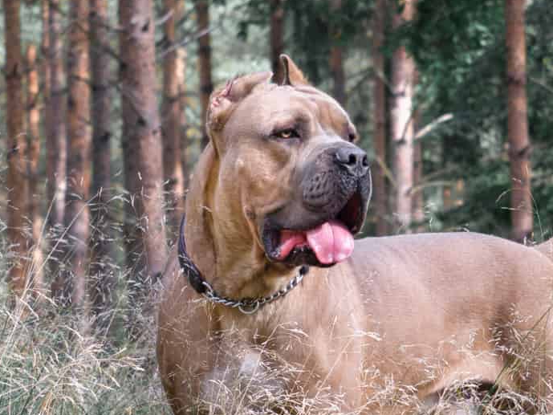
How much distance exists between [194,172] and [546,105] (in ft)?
32.1

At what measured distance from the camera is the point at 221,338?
142 inches

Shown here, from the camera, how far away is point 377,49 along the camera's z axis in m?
14.8

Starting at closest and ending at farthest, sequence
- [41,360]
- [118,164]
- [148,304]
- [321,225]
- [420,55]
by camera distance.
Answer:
[321,225]
[41,360]
[148,304]
[420,55]
[118,164]

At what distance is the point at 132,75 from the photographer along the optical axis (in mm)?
9465

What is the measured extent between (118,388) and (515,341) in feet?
4.98

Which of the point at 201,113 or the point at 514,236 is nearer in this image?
the point at 514,236

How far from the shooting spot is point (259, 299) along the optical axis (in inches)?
143

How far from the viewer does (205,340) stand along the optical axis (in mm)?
3618

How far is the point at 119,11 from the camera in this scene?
382 inches

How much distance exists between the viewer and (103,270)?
5.42m

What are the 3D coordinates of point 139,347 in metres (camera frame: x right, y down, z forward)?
(-0.58, 0.59, 5.00)

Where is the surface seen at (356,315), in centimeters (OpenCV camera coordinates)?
(26, 35, 385)

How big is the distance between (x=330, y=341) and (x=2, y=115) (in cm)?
2681

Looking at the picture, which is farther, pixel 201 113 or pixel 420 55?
pixel 201 113

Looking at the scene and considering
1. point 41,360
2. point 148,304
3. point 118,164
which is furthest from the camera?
point 118,164

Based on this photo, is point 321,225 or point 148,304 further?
point 148,304

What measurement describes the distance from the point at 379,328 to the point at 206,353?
2.21 ft

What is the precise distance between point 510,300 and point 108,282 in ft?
6.54

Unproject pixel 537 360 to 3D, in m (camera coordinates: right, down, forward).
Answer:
(0.93, 0.54, 4.15)

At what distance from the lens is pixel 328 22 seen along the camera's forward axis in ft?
43.9

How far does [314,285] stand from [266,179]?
1.31 feet

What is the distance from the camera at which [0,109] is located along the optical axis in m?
30.0
